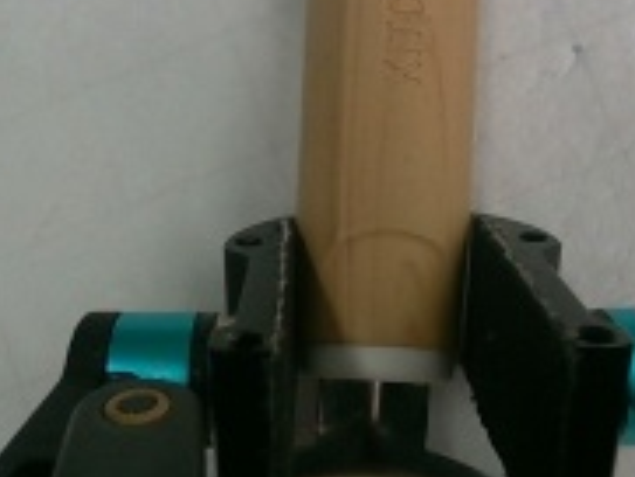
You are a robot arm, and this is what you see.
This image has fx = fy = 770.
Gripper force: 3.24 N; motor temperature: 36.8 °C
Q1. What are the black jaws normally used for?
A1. They are used for gripping and holding objects.

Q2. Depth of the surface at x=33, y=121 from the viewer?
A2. 0.115 meters

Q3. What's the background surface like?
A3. A plain, light grey surface.

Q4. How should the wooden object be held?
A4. Firmly, with even pressure from both sides.

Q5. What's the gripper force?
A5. The gripper force is 3.24 N.

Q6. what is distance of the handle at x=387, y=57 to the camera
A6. 0.086 meters

